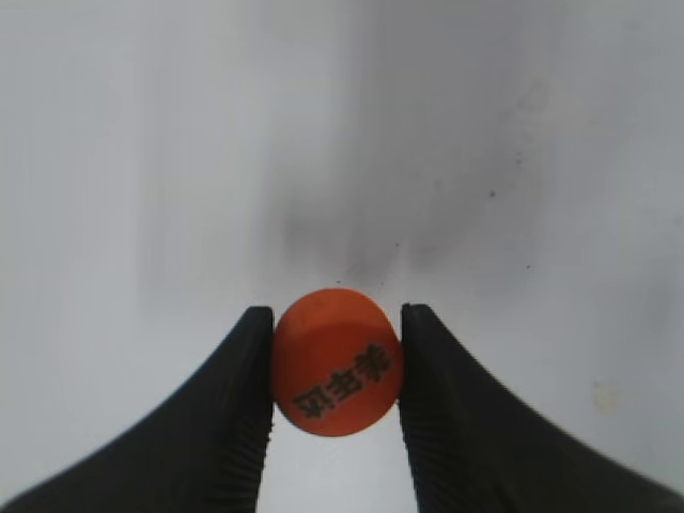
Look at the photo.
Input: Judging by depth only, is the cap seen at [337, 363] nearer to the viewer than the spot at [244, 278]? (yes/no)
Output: Yes
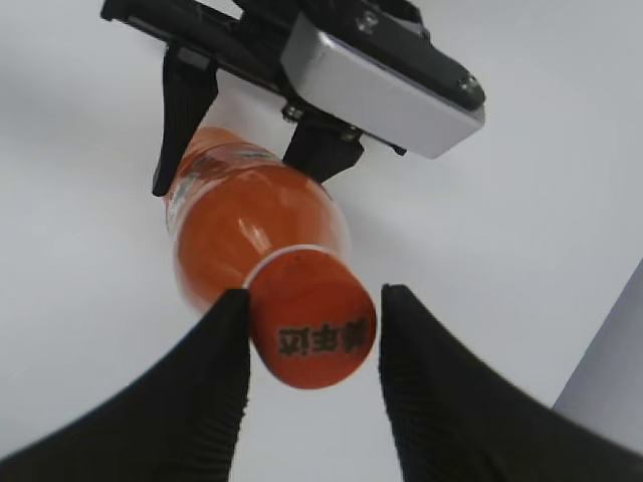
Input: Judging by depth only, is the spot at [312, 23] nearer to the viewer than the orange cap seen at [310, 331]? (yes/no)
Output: No
